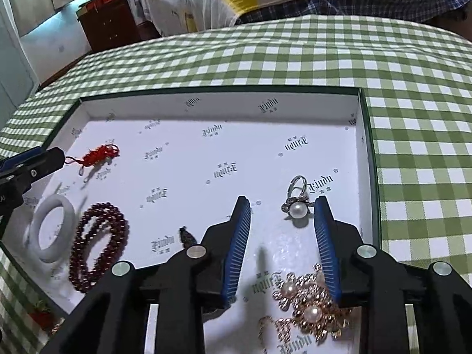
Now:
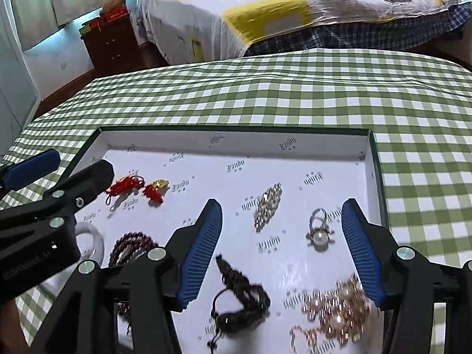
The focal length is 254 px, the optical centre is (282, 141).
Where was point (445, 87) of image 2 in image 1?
[447, 57]
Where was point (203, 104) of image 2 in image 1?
[186, 70]
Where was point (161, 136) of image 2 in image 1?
[138, 103]
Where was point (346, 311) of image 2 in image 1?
[325, 300]
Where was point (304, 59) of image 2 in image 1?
[297, 25]
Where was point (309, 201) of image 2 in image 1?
[289, 167]
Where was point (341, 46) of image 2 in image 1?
[338, 15]
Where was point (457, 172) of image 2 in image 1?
[461, 143]
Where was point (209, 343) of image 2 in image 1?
hidden
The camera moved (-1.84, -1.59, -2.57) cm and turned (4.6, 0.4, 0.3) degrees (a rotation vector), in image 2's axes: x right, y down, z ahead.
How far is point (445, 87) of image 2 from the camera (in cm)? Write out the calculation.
Match in image 1: (447, 57)
Lens distortion: too large to triangulate
Estimated depth ≈ 35.5 cm
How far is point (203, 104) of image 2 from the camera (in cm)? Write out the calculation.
Match in image 1: (186, 70)
Lens distortion: too large to triangulate
Estimated depth ≈ 33.6 cm
